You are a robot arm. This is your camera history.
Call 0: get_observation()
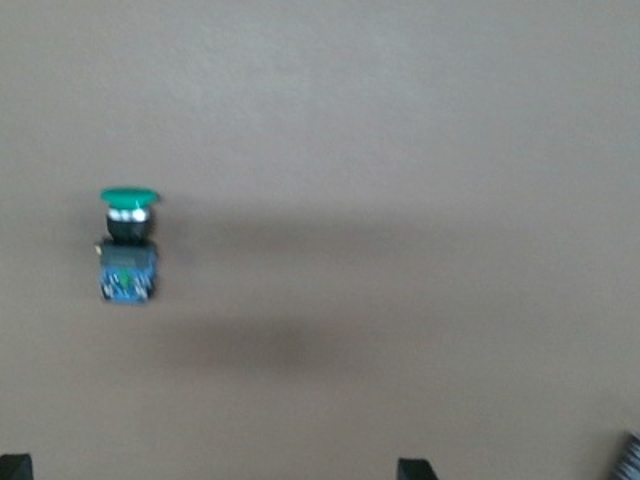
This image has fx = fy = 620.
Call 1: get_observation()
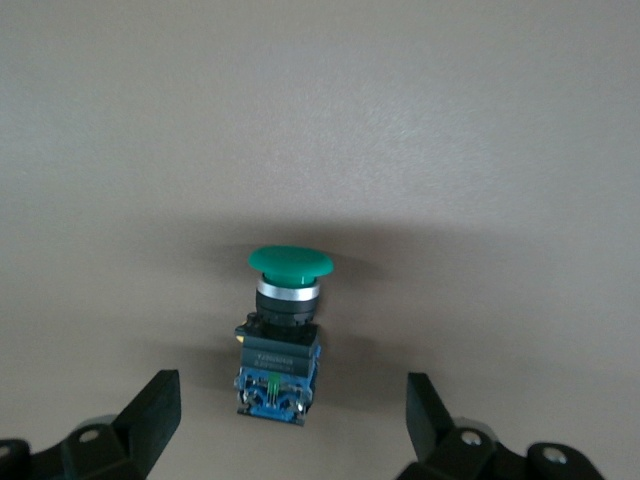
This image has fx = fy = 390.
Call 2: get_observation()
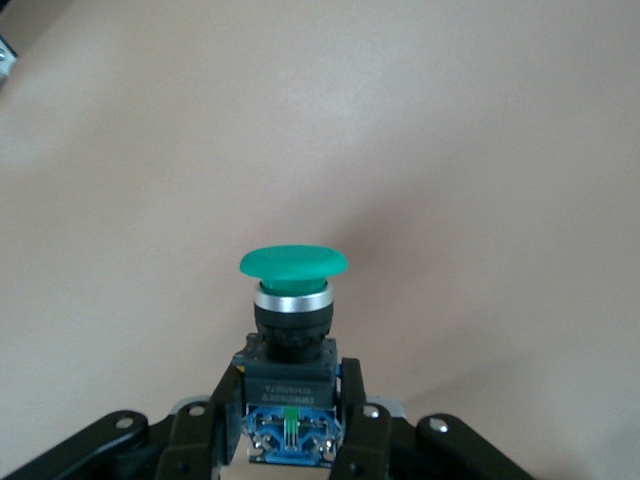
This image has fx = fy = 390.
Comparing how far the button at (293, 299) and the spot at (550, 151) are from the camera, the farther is the spot at (550, 151).
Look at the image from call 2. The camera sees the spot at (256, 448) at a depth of 14 cm.
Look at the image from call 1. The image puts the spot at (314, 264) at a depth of 18 cm.
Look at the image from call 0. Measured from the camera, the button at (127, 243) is 42 cm away.
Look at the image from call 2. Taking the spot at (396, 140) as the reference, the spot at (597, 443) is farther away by 7 cm.
